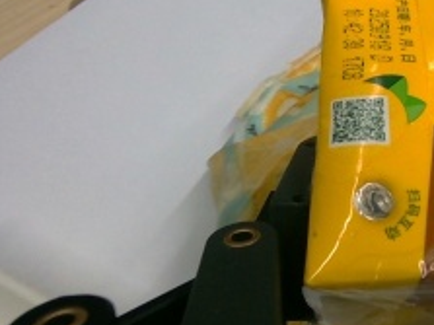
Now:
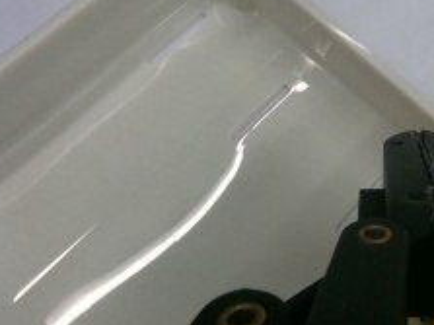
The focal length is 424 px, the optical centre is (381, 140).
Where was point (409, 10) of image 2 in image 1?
[122, 221]
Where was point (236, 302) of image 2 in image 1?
on the gripper
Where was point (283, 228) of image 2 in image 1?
out of view
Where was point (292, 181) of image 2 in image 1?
out of view
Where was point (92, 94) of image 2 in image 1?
out of view
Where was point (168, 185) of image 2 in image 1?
out of view
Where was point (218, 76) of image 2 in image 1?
out of view
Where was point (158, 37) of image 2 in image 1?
out of view
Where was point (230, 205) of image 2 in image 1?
out of view
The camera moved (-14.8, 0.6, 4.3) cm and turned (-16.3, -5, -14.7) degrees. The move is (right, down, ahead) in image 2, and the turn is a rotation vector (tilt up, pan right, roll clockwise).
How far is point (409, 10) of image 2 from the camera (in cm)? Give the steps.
In image 1: (122, 221)
Lens distortion: small
With the camera's turn undone = (122, 221) rotated by (16.3, 5, 14.7) degrees = (172, 39)
Disparity in x = 172 - 409 = -237 px
Pixels from centre = 172 - 381 = -209 px
Depth = (focal length * move right - pixels from centre * move ahead) / disparity = (424 * (-14.8) - (-209) * 4.3) / (-237) = (-6275.2 - (-898.7)) / (-237) = -5376.5 / (-237) = 22.7 cm
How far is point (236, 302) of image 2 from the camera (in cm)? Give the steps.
In image 1: it moves with the camera, so can't triangulate
Depth by eye ~ 6.0 cm
